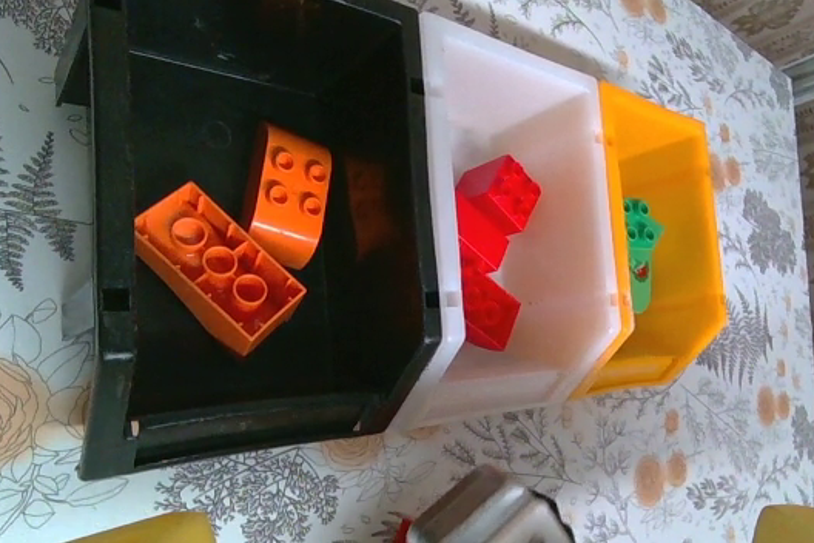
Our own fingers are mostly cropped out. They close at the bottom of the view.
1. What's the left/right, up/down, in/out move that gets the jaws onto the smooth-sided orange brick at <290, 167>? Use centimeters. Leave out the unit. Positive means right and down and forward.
(-8.4, -1.5, +19.7)
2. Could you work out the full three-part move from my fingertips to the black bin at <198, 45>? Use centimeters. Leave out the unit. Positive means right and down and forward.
(-11.8, -6.5, +20.2)
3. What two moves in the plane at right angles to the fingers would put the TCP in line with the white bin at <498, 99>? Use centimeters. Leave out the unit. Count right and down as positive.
(+1.0, -3.6)
